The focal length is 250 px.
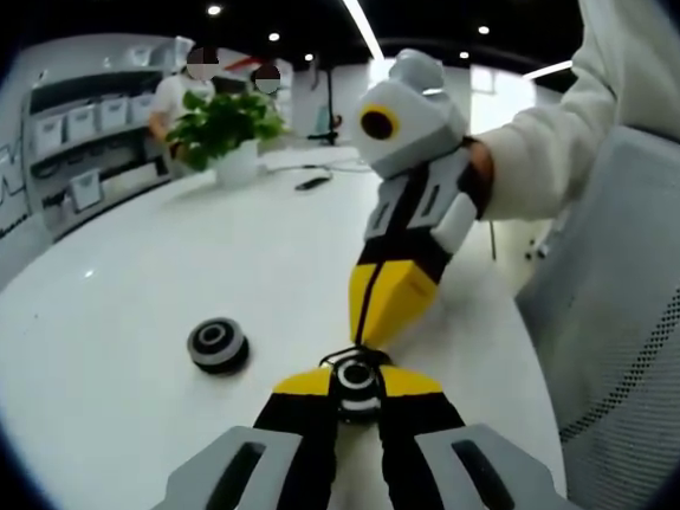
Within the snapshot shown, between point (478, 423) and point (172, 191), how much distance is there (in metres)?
1.02

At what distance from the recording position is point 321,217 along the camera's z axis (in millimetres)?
385

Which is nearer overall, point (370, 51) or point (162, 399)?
point (162, 399)

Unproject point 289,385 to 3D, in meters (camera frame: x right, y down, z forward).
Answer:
(-0.020, 0.050, 0.087)

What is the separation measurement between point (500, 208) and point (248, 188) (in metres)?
0.59

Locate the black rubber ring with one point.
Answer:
[349,352]

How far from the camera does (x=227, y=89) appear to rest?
2.64 m

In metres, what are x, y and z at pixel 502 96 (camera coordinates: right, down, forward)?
(3.301, -3.298, 3.616)

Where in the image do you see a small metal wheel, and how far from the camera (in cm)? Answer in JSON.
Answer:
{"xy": [356, 374], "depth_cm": 12.4}

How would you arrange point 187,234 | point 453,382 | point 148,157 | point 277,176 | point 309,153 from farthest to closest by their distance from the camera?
1. point 148,157
2. point 309,153
3. point 277,176
4. point 187,234
5. point 453,382

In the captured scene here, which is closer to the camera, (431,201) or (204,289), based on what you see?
(431,201)

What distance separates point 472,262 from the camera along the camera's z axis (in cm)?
24.9

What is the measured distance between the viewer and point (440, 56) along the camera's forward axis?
366.3 cm

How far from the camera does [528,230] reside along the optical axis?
79.05 inches

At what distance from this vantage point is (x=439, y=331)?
0.552 ft

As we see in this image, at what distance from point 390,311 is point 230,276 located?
0.630 ft

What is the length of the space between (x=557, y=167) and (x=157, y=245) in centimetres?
53.2

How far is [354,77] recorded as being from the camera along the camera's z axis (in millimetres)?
4324

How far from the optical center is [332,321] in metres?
0.19
